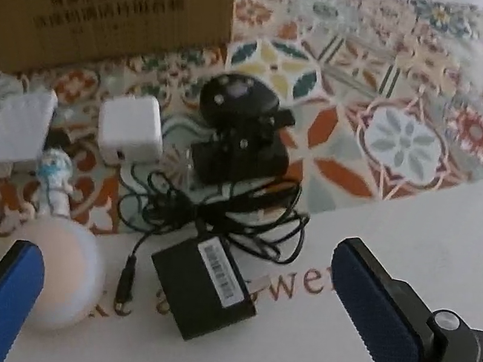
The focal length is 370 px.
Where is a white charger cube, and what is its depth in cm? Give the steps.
Pixel: (128, 135)
Edge pixels: (126, 96), (131, 162)
Size in the image = √((131 − 126)² + (162 − 96)²) = 66 px
Physical size ≈ 4.9 cm
Distance from the camera = focal length × physical size / size in the image = 370 × 4.9 / 66 = 27.5 cm
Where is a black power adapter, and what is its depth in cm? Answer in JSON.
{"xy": [206, 294], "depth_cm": 18.1}
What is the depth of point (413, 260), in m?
0.21
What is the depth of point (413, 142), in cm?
27.1
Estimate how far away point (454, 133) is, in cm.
27.4
